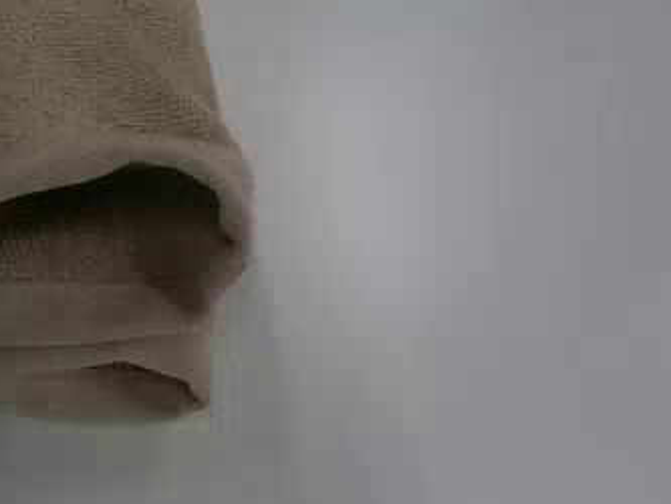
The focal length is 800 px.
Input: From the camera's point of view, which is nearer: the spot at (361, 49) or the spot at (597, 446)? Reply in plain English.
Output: Looking at the spot at (361, 49) and the spot at (597, 446), the camera sits closer to the spot at (597, 446).
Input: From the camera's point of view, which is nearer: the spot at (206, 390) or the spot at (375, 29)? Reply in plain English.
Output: Looking at the spot at (206, 390) and the spot at (375, 29), the camera sits closer to the spot at (206, 390).
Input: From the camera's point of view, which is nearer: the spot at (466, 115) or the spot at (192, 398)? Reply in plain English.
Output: Looking at the spot at (466, 115) and the spot at (192, 398), the camera sits closer to the spot at (192, 398).
